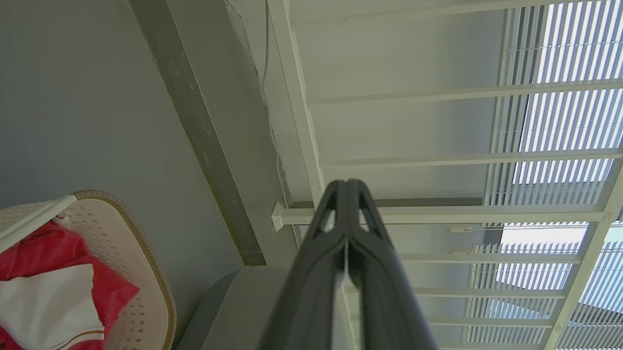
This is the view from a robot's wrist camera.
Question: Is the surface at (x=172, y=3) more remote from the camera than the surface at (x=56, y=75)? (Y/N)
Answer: Y

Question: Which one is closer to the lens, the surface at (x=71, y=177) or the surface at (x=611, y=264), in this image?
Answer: the surface at (x=71, y=177)

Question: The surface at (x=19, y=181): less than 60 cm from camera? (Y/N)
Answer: Y

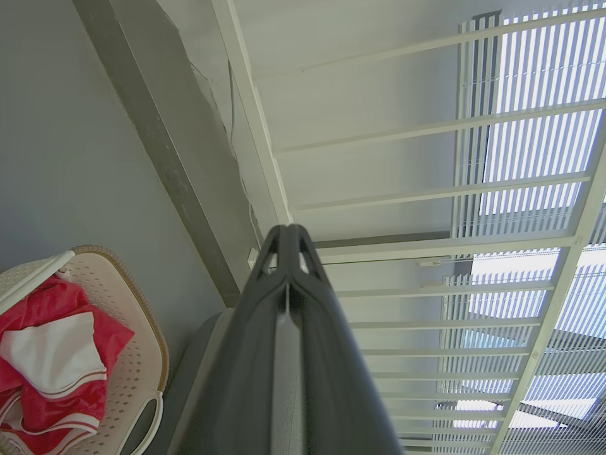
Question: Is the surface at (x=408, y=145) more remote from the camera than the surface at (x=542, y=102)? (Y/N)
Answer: Y

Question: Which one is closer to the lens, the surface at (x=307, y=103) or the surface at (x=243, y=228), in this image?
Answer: the surface at (x=307, y=103)

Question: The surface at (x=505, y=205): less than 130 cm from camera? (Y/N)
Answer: Y

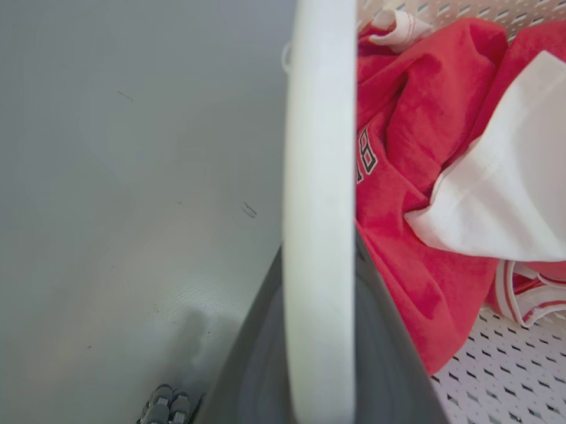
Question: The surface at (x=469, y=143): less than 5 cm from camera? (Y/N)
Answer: N

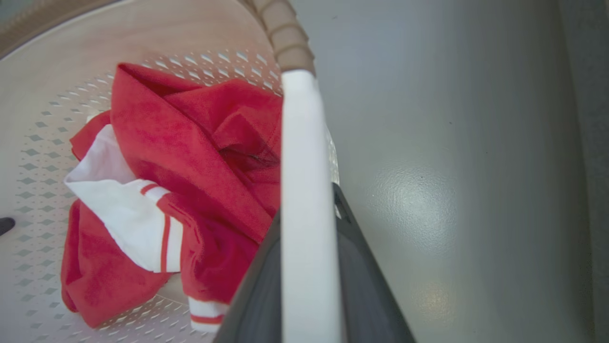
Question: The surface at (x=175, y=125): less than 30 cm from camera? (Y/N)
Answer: Y

